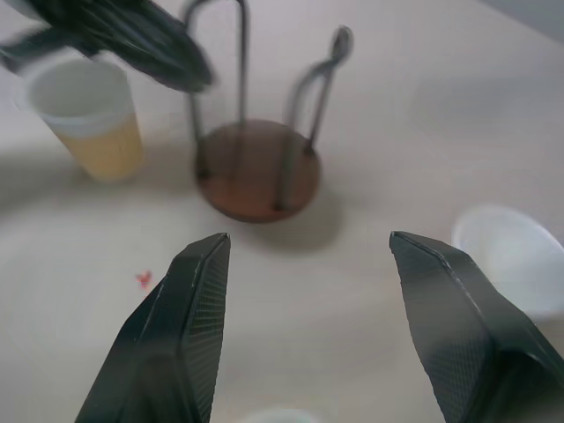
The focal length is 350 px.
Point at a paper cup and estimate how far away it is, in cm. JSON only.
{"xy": [91, 132], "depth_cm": 26.6}
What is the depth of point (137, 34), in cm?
18.6
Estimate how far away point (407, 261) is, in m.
0.092
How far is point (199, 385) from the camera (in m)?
0.067
